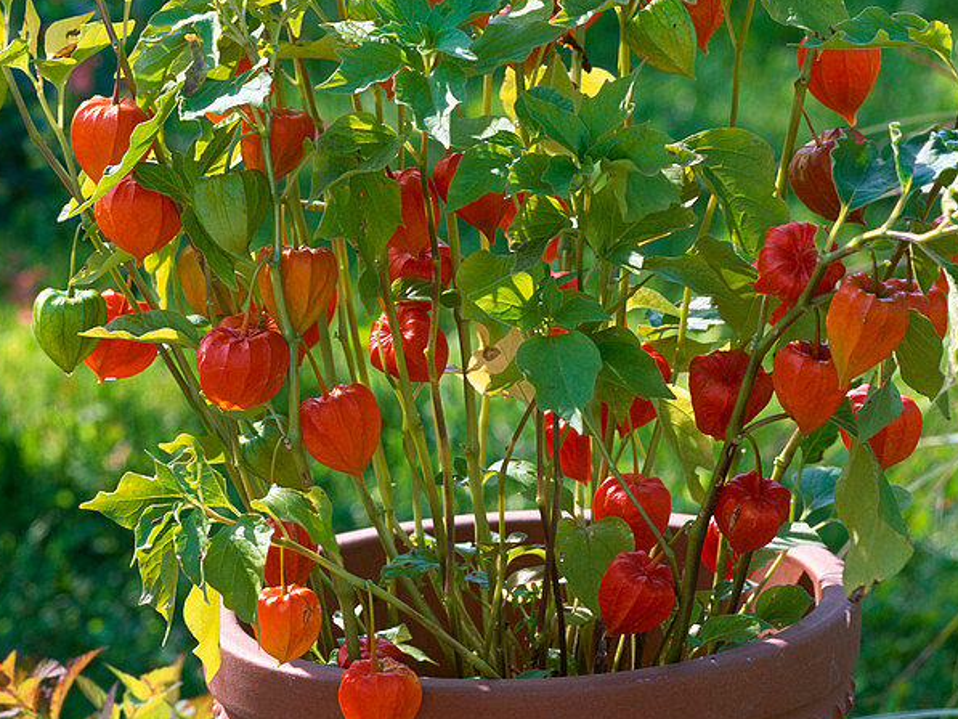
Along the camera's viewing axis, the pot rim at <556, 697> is 5.4 feet out.
